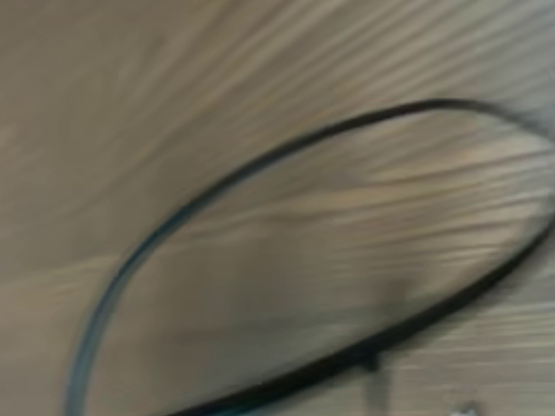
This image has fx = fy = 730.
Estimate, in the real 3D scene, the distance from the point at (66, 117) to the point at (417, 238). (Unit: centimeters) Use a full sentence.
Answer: In the real scene, the point at (66, 117) and the point at (417, 238) are separated by 28.5 centimeters, point to point.
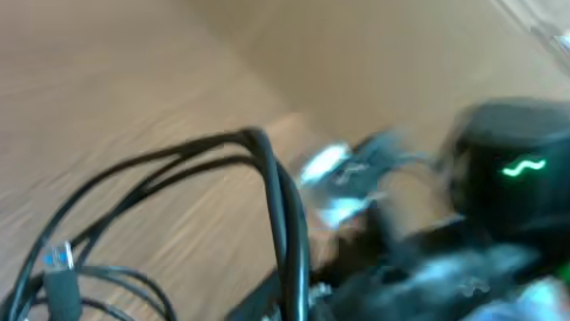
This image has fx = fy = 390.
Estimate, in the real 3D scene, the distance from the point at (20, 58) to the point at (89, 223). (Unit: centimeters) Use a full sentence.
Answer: In the real scene, the point at (20, 58) and the point at (89, 223) are separated by 20.2 centimeters, point to point.
